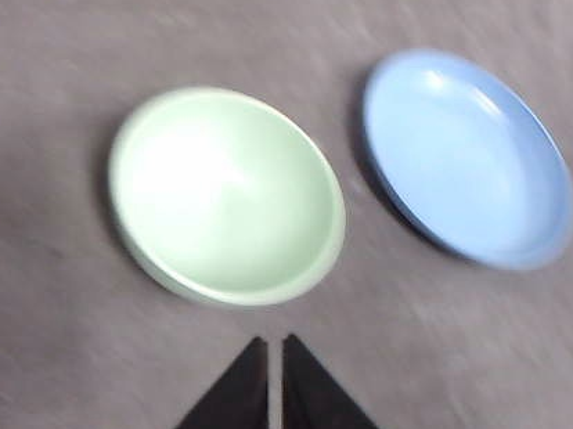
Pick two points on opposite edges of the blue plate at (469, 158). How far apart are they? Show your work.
Actual span ≈ 20.4 cm
Edges: (368, 76), (563, 247)
Span in the image = √((563 - 368)² + (247 - 76)²) = 259 px
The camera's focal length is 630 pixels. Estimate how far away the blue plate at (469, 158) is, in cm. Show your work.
Depth = focal length · actual span / span in the image = 630 · 20.4 / 259 = 49.6 cm
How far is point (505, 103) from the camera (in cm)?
56.3
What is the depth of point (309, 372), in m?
0.104
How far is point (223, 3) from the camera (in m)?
0.500
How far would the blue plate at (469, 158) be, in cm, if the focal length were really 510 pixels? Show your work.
Depth = focal length · actual span / span in the image = 510 · 20.4 / 259 = 40.2 cm
